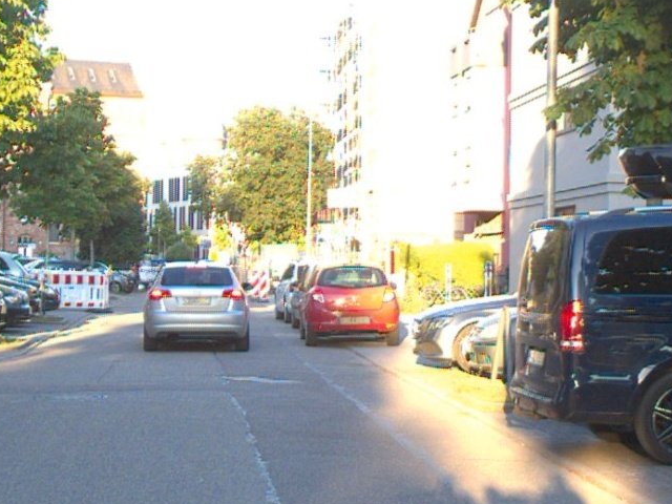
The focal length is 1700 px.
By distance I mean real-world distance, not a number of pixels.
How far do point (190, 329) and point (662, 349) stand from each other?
14615 mm

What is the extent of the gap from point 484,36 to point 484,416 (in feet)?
187

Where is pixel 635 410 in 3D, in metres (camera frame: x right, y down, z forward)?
(2.29, 1.16, 12.97)

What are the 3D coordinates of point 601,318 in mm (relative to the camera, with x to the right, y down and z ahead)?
(2027, 489, 12972)

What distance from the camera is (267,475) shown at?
12.3 meters

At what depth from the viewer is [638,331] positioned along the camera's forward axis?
42.7 ft

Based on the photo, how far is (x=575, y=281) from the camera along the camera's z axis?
13.1 metres

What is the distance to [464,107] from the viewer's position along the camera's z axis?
71691 millimetres

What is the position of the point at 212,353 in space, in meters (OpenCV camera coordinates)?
(-2.08, 1.63, 28.67)

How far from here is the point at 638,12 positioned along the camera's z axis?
18.5 metres

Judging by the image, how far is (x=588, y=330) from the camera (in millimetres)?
12968

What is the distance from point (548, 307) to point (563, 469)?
125 cm

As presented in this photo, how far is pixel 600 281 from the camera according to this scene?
13055mm

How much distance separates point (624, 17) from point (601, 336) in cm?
639

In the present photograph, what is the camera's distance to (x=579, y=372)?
42.6 ft

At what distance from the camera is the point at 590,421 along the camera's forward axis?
13.1 metres
